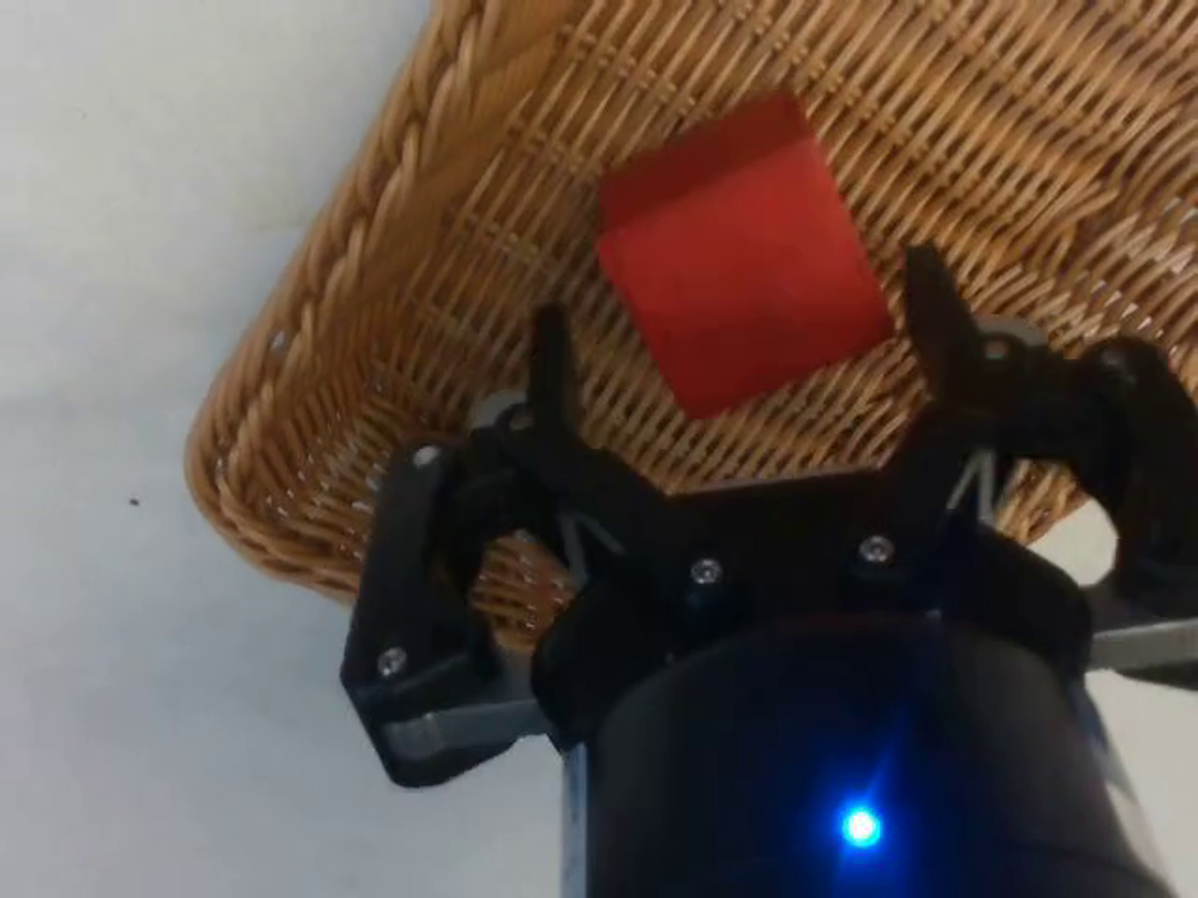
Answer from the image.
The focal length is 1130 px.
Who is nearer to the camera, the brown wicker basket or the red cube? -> the red cube
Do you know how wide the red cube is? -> about 4.5cm
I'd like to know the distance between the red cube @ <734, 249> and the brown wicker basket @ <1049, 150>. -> about 10.5cm
